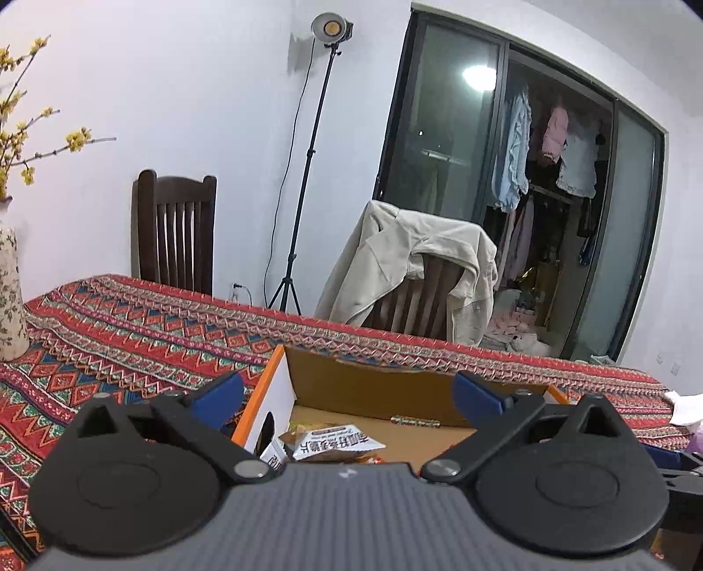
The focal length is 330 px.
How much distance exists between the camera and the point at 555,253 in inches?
134.21

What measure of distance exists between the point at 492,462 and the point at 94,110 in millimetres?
734

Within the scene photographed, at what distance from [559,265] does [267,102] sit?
3.639m

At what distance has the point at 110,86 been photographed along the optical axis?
0.424m

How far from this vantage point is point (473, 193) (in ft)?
6.138

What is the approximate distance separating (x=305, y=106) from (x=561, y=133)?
2.085 metres

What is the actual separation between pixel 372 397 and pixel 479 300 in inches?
35.03

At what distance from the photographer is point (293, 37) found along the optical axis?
4.384ft

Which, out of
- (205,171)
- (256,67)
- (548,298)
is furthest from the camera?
(548,298)

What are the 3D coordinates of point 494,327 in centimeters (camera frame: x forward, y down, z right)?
(307.3, 35.5, 146.8)

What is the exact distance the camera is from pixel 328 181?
169.9cm

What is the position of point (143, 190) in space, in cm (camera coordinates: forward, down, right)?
(62.8, -23.6, -47.5)

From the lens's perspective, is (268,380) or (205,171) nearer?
(268,380)

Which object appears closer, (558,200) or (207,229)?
(207,229)

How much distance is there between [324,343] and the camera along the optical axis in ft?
1.684

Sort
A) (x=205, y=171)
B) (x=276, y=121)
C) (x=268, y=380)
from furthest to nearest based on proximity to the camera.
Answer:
(x=276, y=121) → (x=205, y=171) → (x=268, y=380)

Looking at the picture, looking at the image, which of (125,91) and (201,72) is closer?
(125,91)

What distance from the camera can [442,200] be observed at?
1945 mm

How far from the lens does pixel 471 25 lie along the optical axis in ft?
4.897

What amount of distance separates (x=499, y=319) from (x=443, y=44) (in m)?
2.770

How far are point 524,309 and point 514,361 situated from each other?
3.423 m

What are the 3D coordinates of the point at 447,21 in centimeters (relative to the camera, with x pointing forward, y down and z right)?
(150.5, -174.9, 64.0)

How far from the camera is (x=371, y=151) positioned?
5.644 feet
